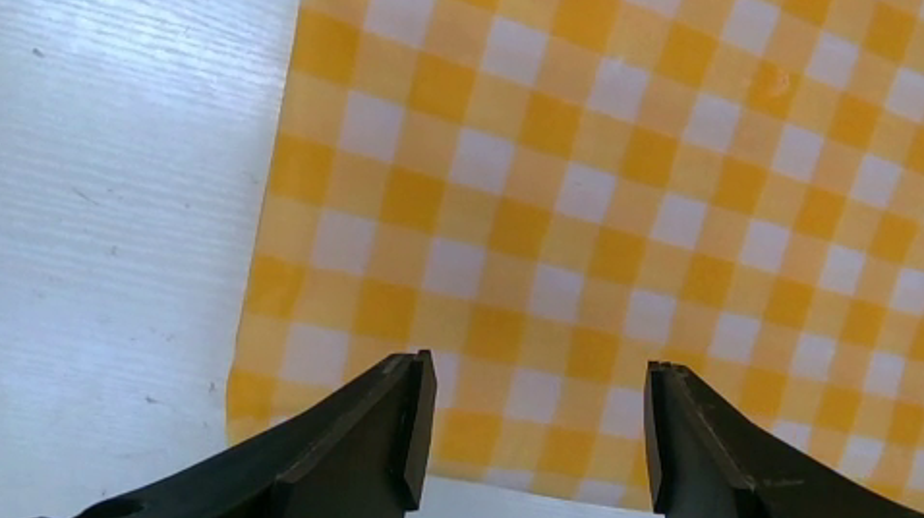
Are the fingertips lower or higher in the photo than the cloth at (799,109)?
Lower
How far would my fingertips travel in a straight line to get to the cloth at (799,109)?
Approximately 286 millimetres
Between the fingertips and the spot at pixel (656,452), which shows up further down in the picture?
The spot at pixel (656,452)
